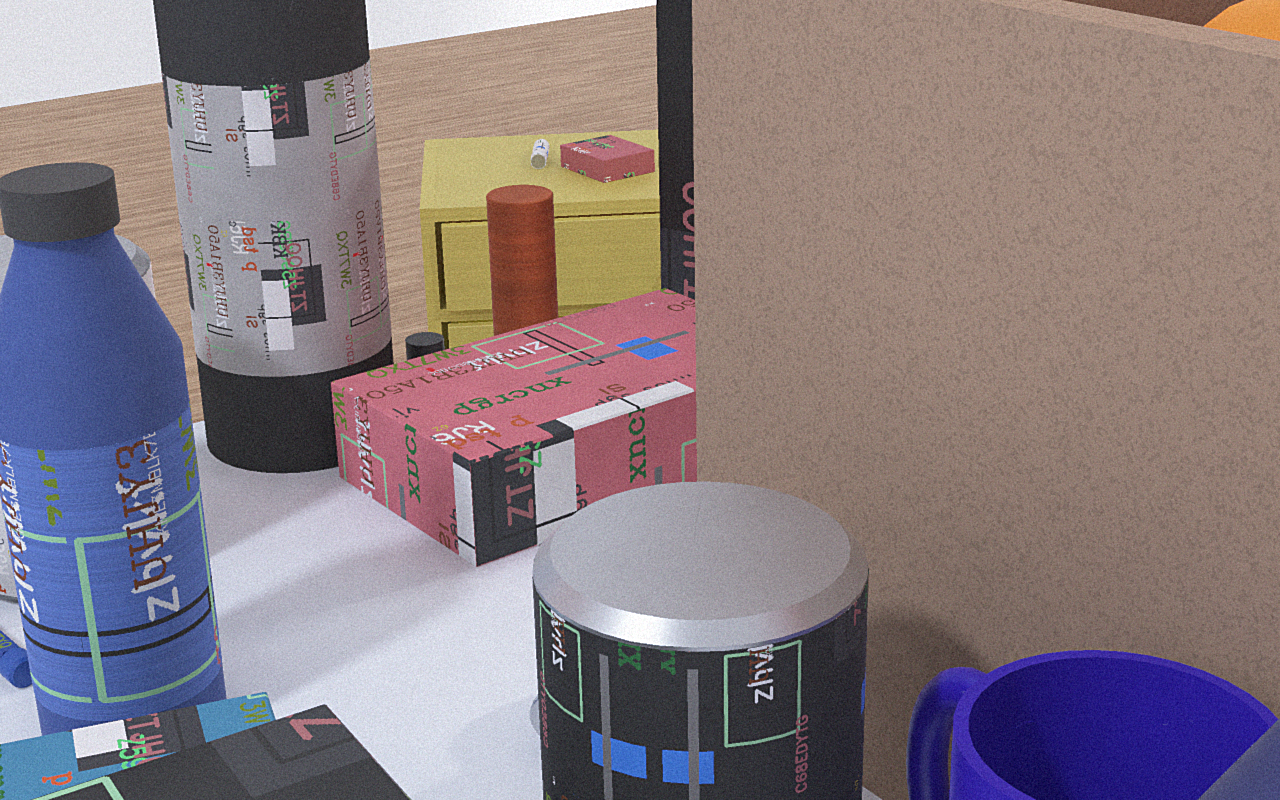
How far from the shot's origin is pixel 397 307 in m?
3.40

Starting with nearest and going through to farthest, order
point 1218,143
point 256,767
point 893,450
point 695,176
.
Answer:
1. point 1218,143
2. point 256,767
3. point 893,450
4. point 695,176

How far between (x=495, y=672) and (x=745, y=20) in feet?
0.72

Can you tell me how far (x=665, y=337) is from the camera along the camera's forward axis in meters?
0.72

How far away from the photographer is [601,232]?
198.1 cm

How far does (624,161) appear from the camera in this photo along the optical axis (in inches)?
80.67

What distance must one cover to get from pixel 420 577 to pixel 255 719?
0.447ft

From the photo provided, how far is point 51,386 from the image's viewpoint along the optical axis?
485 millimetres

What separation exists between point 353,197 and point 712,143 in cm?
22.6

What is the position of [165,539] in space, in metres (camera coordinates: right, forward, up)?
(-0.131, 0.512, -0.039)

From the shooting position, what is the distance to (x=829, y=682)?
39.1cm

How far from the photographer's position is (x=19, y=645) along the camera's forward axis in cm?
59.3

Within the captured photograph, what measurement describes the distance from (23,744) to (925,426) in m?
0.25

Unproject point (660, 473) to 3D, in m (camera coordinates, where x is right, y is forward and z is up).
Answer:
(0.007, 0.675, -0.027)

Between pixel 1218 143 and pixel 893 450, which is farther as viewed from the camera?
pixel 893 450

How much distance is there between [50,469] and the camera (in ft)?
1.62

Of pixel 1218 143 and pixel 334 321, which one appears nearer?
pixel 1218 143
